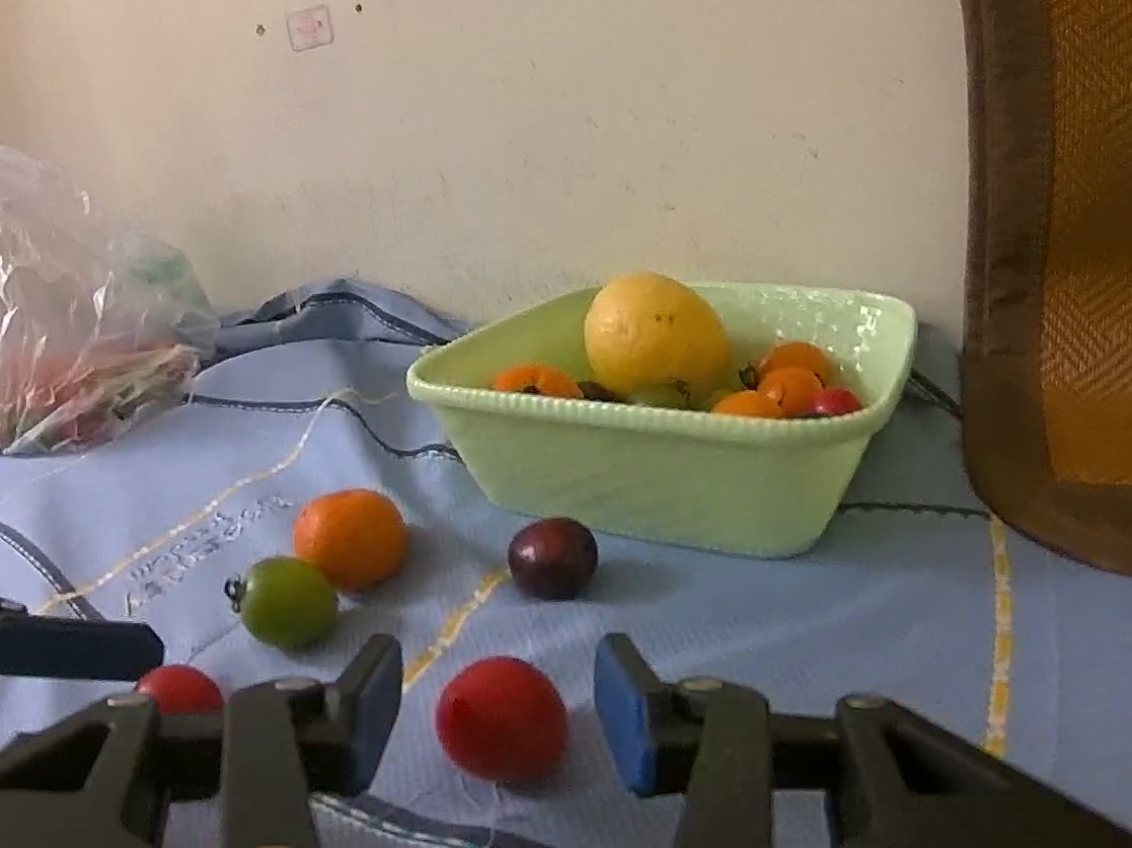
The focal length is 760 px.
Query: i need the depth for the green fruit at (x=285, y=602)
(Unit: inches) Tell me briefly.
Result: Estimated at 8 inches.
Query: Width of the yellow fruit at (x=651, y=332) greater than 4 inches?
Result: Nope.
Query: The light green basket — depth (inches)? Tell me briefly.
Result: About 9 inches from the camera.
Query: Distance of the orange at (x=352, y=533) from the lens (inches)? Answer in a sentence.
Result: I'd say 9 inches.
